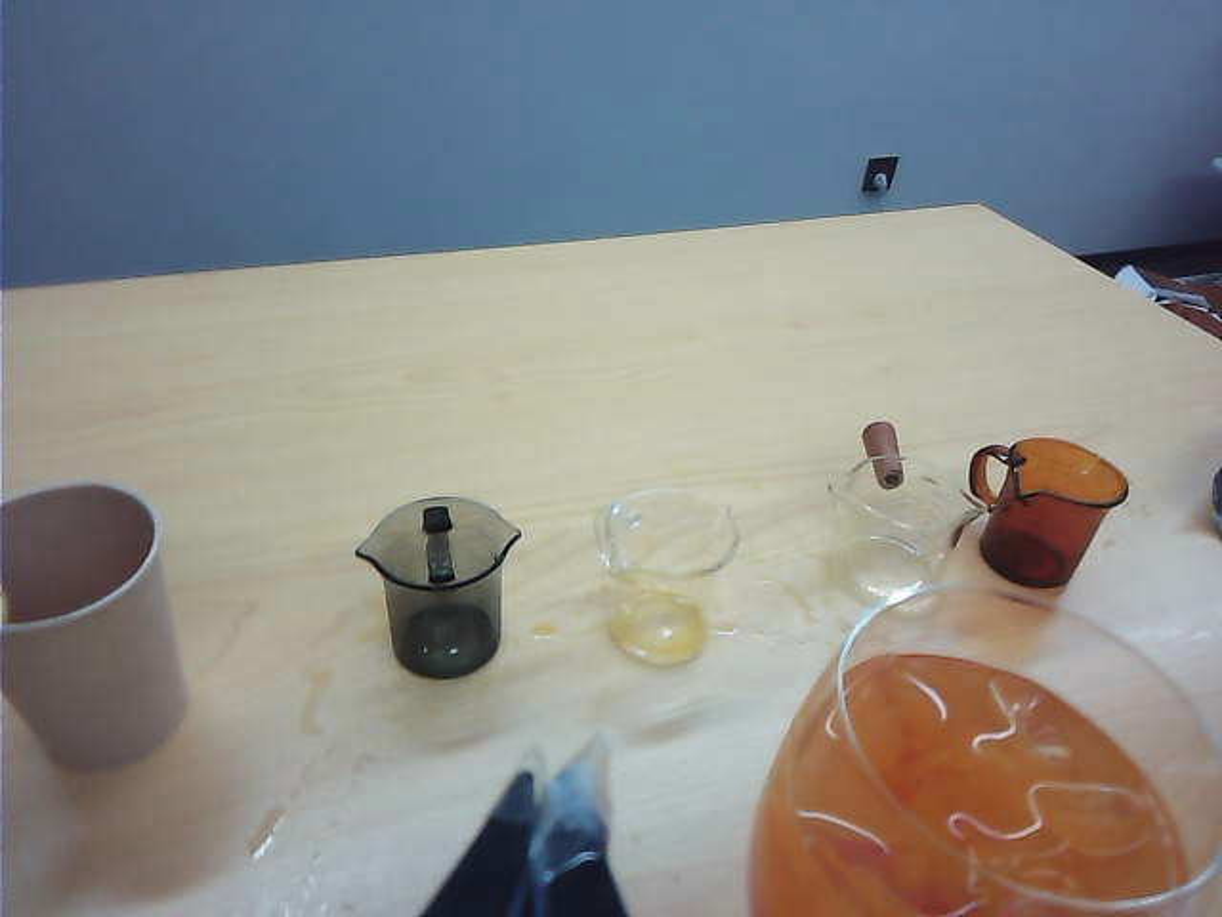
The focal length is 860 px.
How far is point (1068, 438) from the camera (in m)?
0.59
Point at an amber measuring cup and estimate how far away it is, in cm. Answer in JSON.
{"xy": [1051, 507], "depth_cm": 43.8}
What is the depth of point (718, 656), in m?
0.41
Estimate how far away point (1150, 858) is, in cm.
15.3
